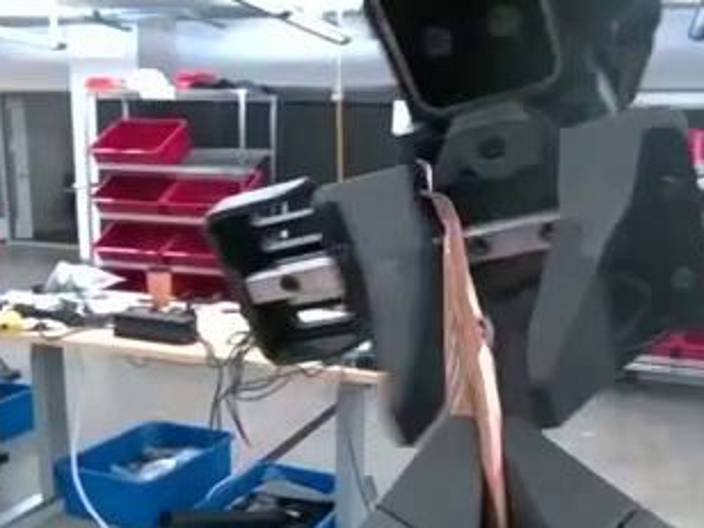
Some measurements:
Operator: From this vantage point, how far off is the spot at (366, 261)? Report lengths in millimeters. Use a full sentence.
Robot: From where the picture was taken, the spot at (366, 261) is about 184 mm away.
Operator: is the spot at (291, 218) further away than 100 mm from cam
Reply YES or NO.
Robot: YES
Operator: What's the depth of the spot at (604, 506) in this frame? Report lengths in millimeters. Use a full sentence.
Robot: From where the picture was taken, the spot at (604, 506) is about 71 mm away.
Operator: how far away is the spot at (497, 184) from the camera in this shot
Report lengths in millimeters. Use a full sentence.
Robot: Measured from the camera, the spot at (497, 184) is 207 mm away.
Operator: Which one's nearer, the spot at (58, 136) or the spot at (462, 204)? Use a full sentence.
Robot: Out of the spot at (58, 136) and the spot at (462, 204), closest to the camera is the spot at (462, 204).
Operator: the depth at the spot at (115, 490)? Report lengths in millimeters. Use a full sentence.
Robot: The spot at (115, 490) lies at roughly 2732 mm from the camera.
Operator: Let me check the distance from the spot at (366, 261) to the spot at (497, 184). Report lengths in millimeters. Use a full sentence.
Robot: The Euclidean distance from the spot at (366, 261) to the spot at (497, 184) measures 49 mm.
